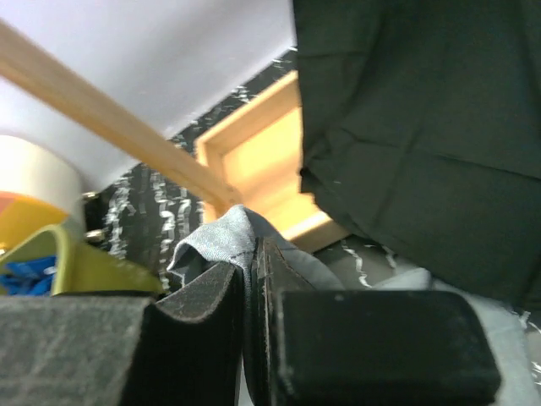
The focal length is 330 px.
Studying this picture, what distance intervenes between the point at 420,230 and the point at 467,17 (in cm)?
17.9

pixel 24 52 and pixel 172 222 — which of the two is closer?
pixel 24 52

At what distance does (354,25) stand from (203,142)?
262 millimetres

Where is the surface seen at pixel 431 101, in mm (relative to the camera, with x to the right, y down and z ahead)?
(142, -92, 292)

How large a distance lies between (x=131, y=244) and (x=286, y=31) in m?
0.462

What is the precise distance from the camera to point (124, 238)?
615mm

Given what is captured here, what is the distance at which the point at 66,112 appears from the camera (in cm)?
28.7

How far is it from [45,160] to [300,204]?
0.508 metres

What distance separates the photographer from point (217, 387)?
7.3 cm

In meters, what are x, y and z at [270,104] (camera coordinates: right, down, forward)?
(0.000, -0.147, 0.480)

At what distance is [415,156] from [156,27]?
0.452 m

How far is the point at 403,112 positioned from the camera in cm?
31.3

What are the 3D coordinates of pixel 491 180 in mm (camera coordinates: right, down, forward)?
(160, -19, 239)

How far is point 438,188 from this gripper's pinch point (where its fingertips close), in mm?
190

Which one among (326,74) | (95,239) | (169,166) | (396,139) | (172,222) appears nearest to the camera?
(396,139)

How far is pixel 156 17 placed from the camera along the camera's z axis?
1.675 feet

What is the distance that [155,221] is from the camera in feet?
1.912

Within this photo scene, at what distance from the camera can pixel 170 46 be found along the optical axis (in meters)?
0.549

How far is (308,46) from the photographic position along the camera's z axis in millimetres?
434

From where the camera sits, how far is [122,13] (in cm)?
49.7

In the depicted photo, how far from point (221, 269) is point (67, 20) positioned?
0.567m

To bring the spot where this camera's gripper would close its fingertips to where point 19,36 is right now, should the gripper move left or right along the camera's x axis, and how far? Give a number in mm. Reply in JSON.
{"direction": "left", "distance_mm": 194}

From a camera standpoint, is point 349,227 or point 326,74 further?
point 326,74

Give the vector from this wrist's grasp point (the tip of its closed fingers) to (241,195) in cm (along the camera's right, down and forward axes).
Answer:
(-3.5, -3.2, 33.5)

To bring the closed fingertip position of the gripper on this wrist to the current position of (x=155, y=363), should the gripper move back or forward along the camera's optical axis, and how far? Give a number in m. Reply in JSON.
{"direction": "back", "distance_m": 0.110}

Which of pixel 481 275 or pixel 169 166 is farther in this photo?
pixel 169 166

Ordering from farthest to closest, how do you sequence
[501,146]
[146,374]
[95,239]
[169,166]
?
[95,239] → [169,166] → [501,146] → [146,374]
